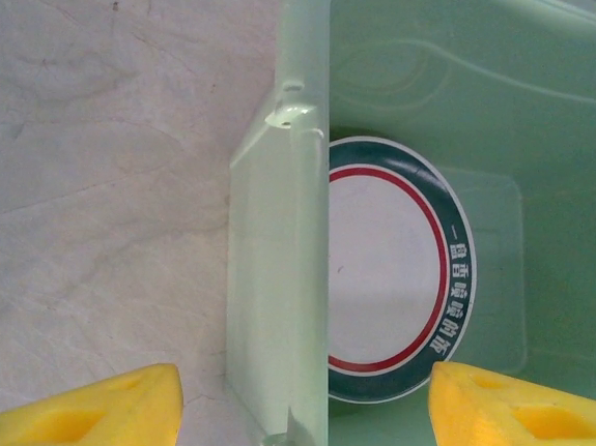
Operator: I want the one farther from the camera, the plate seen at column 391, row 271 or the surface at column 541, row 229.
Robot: surface at column 541, row 229
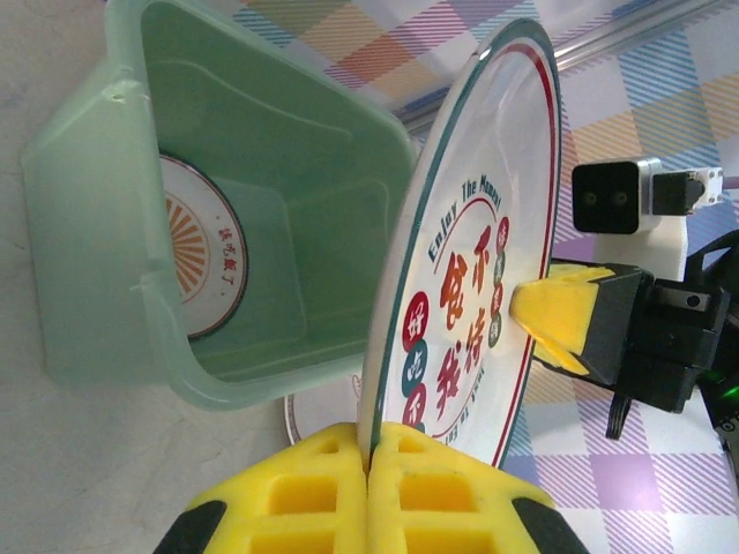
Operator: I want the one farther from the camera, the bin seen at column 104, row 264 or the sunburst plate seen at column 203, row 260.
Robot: sunburst plate
